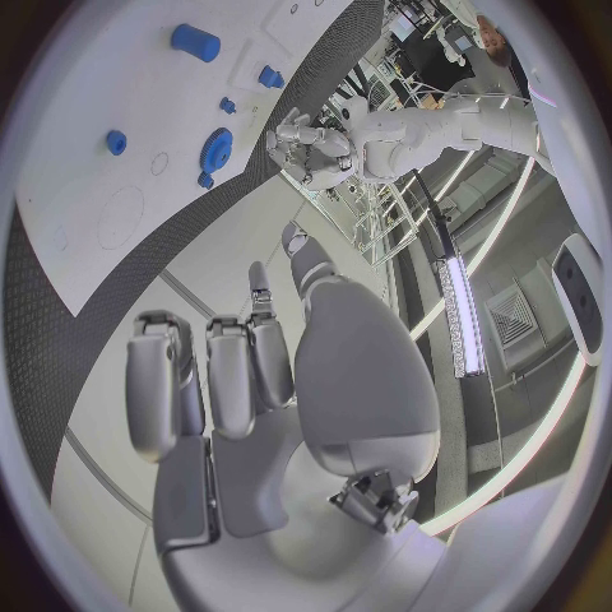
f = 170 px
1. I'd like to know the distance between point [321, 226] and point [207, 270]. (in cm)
88.5 centimetres
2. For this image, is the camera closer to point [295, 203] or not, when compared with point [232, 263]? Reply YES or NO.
NO
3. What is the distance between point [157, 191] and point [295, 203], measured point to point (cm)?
122.8 centimetres
